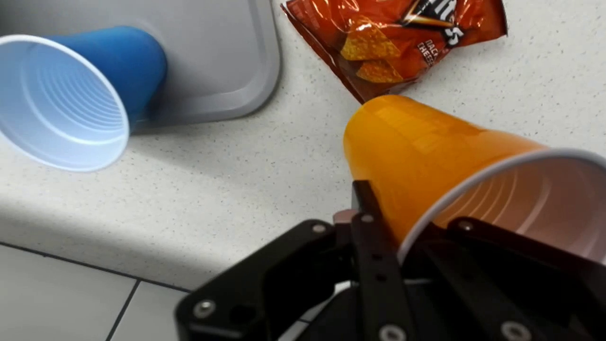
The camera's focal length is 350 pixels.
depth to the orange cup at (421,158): 5.1in.
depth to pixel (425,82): 13.0in.
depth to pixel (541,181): 6.2in.
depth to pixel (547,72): 12.8in.
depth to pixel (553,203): 6.1in.
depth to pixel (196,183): 15.5in.
